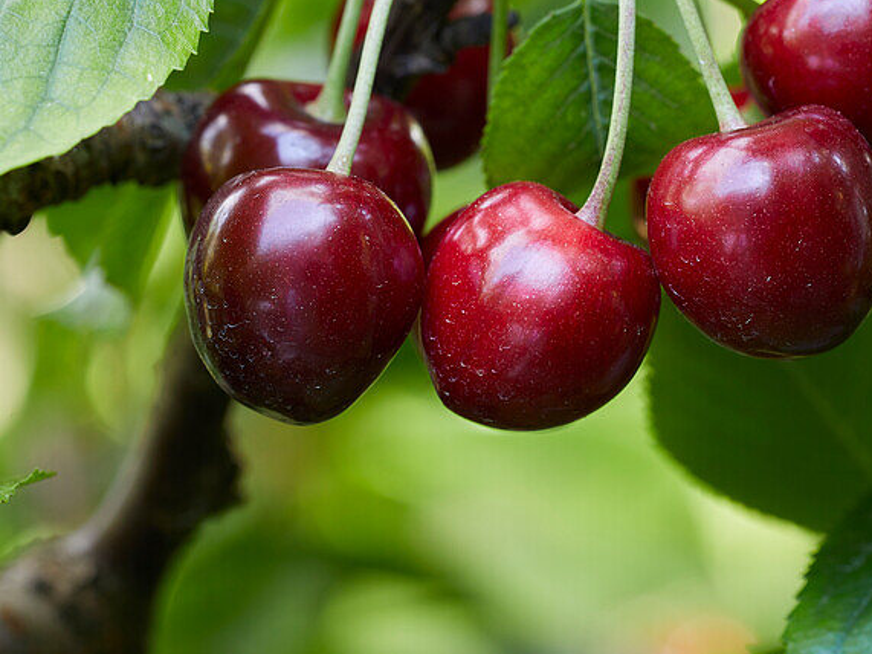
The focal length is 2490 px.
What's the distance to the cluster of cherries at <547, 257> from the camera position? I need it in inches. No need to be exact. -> 10 in
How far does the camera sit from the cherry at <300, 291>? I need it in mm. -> 245 mm
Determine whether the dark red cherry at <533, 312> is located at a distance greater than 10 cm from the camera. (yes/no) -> Yes
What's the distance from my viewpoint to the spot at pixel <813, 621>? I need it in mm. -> 296 mm
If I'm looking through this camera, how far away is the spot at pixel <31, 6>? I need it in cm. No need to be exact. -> 25 cm
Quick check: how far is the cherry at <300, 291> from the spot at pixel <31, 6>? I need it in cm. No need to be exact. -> 4 cm
